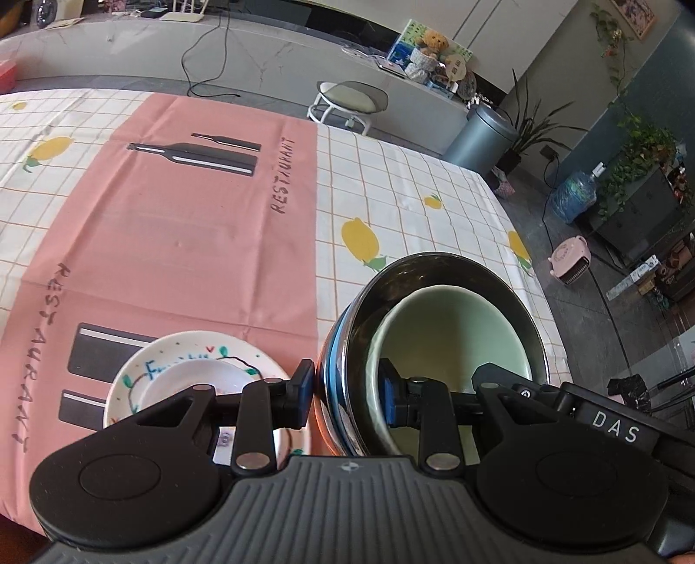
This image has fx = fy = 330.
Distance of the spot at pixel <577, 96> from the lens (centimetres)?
~139.6 centimetres.
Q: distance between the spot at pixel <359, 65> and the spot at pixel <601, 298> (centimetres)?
~195.9 centimetres.
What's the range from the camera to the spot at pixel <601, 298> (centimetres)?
~163.3 centimetres.
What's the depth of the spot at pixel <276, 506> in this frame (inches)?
~1.8 inches.
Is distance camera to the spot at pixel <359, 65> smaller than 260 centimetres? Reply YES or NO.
YES.
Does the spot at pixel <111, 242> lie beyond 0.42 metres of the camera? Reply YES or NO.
NO.
